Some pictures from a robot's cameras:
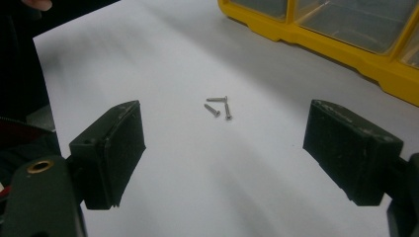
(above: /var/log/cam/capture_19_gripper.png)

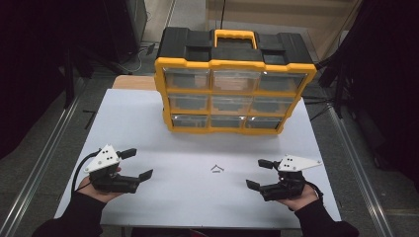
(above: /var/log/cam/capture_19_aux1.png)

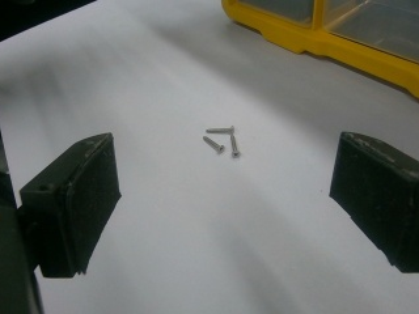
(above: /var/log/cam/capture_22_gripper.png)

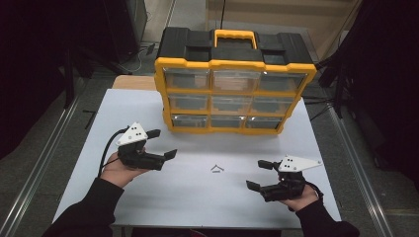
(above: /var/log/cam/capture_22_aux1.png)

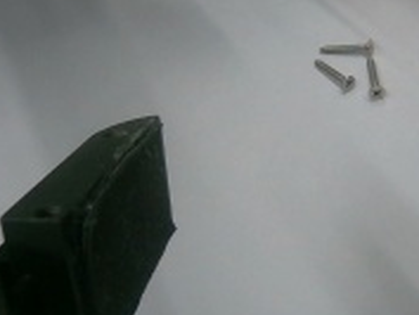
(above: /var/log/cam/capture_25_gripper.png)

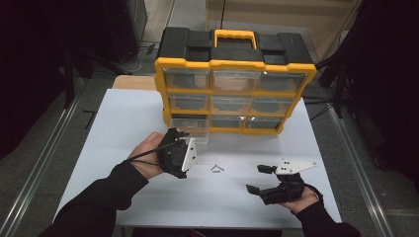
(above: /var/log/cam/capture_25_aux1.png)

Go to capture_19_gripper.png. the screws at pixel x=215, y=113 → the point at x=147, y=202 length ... 109 millimetres
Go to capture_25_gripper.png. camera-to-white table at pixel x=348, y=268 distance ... 167 millimetres
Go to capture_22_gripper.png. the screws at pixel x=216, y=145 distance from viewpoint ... 232 millimetres
